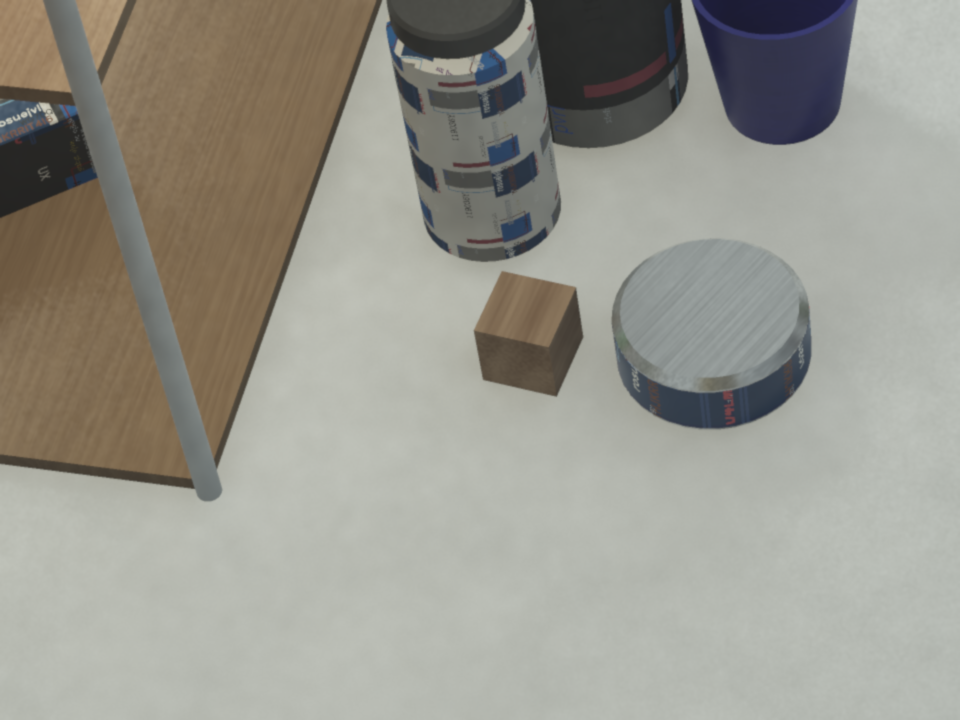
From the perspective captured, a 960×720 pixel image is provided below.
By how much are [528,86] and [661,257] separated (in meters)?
0.095

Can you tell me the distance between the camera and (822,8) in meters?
1.508

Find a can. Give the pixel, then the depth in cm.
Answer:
[712,333], 140.1 cm

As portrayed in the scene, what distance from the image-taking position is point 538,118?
1.432 m

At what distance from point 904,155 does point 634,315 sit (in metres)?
0.170

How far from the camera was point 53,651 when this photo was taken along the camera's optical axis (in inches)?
54.38

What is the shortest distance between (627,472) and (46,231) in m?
0.307

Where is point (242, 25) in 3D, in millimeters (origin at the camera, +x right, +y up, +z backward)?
(-115, 162, -1589)

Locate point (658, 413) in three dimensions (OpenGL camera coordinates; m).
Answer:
(0.077, -0.023, -1.413)

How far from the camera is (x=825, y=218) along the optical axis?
4.855ft

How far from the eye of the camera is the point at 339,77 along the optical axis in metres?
1.560

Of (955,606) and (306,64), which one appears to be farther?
(306,64)

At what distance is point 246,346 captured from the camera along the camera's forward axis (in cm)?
146.3

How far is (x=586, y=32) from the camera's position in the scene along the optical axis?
145.6cm

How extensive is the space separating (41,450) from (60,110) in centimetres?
16.7

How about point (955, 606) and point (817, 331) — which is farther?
point (817, 331)

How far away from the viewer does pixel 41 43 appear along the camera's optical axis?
4.099 ft
